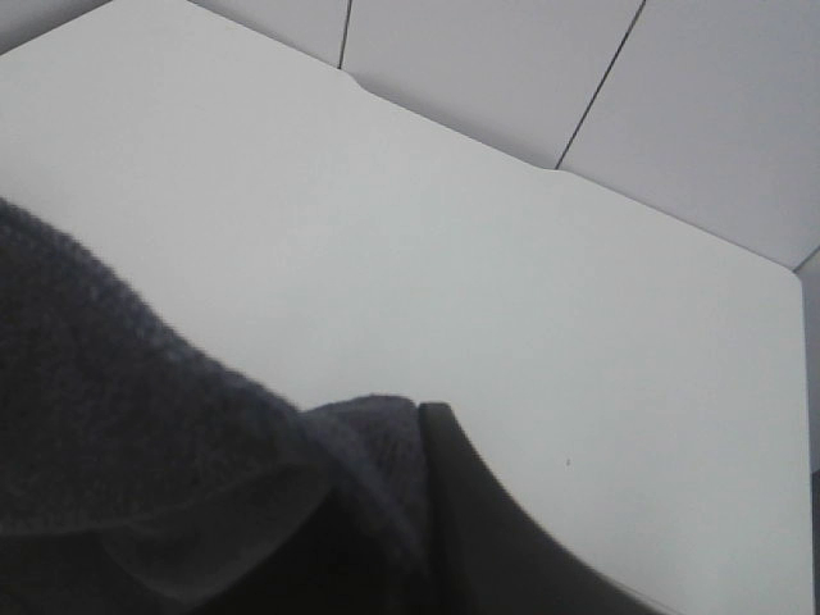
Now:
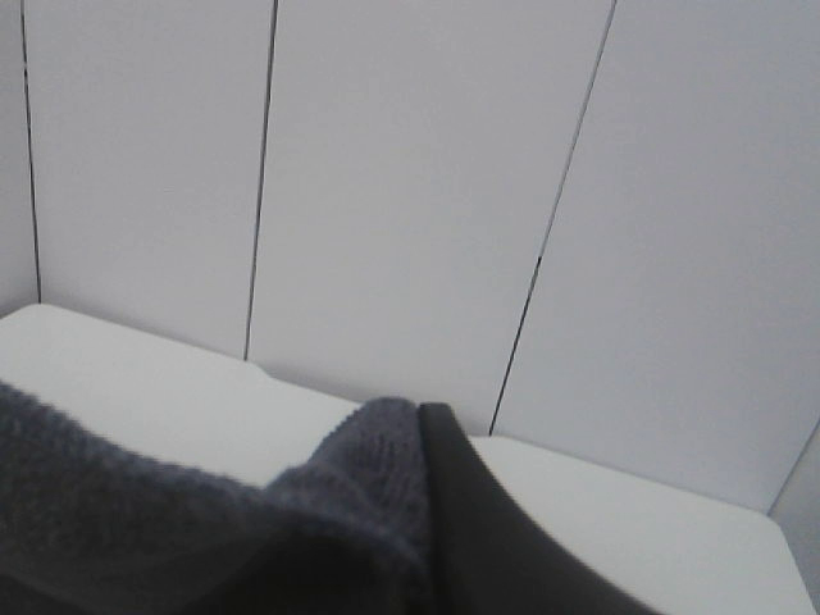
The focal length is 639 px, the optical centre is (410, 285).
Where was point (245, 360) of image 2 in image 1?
[338, 68]
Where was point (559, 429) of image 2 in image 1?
[621, 172]
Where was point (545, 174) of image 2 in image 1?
out of view
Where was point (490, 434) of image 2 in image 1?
[556, 168]
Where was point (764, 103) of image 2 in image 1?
out of view
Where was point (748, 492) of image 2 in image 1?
[782, 249]
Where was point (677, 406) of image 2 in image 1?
[740, 163]
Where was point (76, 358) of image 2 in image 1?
[187, 43]
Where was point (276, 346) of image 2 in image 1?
[368, 57]
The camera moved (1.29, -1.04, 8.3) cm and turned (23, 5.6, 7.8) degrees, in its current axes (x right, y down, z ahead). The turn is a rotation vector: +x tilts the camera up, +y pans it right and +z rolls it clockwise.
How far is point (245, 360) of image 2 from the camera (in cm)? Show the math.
Match in image 1: (338, 68)
Lens distortion: small
With the camera's turn undone = (338, 68) rotated by (-23, -5.6, -7.8) degrees = (267, 346)
Disparity in x = 267 - 245 = 22 px
Pixels from centre = 267 - 410 = -143 px
Depth = (focal length * move right - pixels from centre * move ahead) / disparity = (639 * 1.29 - (-143) * 8.3) / 22 = (824.31 - (-1186.9)) / 22 = 2011.21 / 22 = 91.4 cm
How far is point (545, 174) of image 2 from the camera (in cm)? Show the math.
Match in image 1: out of view, so can't triangulate
Depth ~ 67.9 cm
